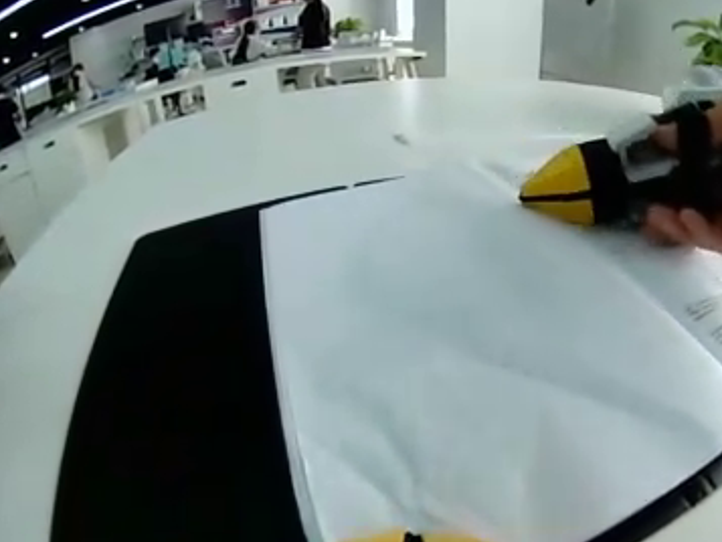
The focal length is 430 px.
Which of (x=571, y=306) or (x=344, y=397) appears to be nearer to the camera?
(x=344, y=397)

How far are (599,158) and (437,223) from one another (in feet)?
0.368

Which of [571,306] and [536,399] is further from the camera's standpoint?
[571,306]

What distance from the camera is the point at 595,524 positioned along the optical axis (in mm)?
101

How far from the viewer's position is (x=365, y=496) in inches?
4.89

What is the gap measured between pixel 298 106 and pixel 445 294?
26.07 inches

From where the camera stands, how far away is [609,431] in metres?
0.128

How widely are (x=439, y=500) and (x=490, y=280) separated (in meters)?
0.125

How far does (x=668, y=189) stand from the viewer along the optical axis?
203 mm

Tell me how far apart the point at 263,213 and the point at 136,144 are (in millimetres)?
597

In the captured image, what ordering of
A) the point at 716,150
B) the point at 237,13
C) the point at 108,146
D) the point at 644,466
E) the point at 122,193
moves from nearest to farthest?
the point at 644,466 → the point at 716,150 → the point at 122,193 → the point at 108,146 → the point at 237,13

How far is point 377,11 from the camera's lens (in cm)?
575.6

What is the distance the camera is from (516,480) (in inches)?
4.72

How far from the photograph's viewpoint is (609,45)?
97.84 inches

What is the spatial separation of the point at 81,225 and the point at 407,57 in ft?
7.569

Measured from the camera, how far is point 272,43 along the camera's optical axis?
13.819 ft

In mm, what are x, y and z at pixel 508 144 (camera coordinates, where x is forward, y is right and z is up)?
(448, 161, 148)

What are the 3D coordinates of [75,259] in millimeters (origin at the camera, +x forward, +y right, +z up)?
(324, -258, 21)

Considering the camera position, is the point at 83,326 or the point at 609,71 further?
the point at 609,71

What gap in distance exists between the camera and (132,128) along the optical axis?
2814 mm

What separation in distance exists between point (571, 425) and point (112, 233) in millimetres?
398

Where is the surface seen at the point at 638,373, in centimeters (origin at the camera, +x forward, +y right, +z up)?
(14.6, 11.5, -3.9)

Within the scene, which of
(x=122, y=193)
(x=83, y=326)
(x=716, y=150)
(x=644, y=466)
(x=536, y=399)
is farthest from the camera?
(x=122, y=193)
